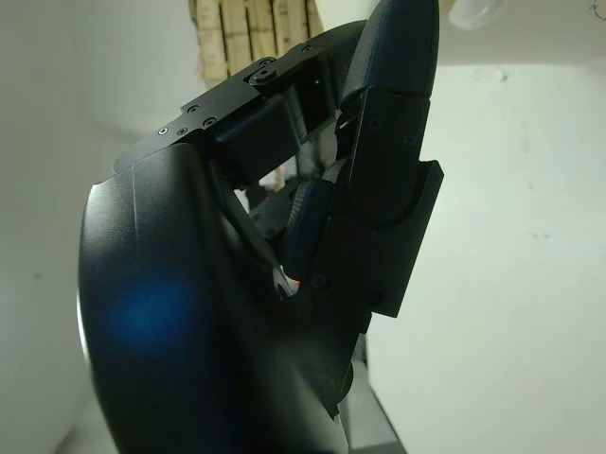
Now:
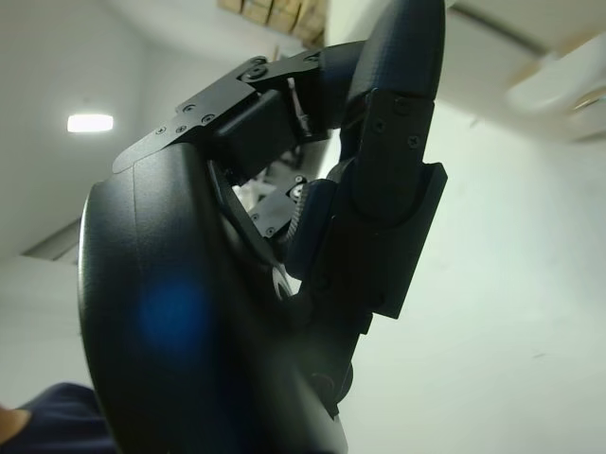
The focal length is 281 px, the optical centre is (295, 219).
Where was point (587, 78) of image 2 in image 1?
out of view
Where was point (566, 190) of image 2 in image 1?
out of view
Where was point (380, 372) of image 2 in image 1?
[523, 380]
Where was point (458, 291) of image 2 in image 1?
[578, 254]
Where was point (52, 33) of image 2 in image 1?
[93, 174]
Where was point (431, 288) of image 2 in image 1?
[543, 264]
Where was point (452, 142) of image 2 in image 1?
[489, 108]
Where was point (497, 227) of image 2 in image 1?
[588, 167]
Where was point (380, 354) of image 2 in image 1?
[514, 360]
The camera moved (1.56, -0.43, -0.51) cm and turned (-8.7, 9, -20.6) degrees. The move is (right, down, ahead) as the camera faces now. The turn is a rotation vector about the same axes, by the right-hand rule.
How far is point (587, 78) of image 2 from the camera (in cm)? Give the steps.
Match in image 1: out of view, so can't triangulate
Depth ≈ 12.3 cm
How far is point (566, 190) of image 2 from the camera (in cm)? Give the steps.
Match in image 1: out of view, so can't triangulate
Depth ≈ 17.9 cm
